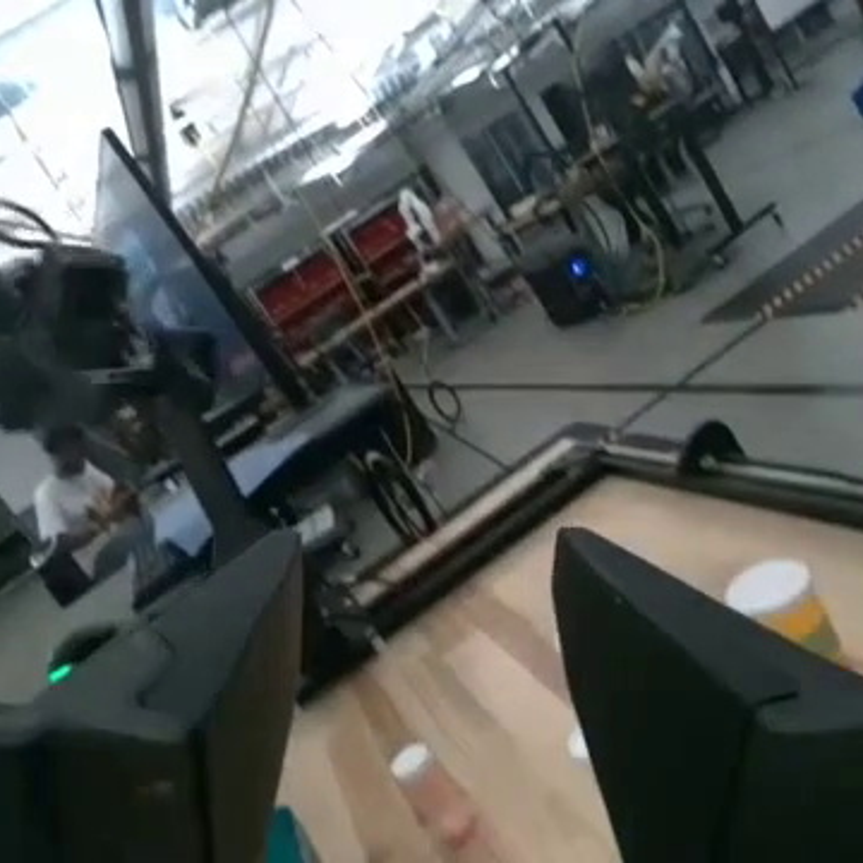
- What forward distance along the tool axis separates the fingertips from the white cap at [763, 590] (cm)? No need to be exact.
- approximately 28 cm
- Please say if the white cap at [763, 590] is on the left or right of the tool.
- right
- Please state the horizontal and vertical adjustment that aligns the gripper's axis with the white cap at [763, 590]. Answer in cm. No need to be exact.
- right: 22 cm, then down: 17 cm
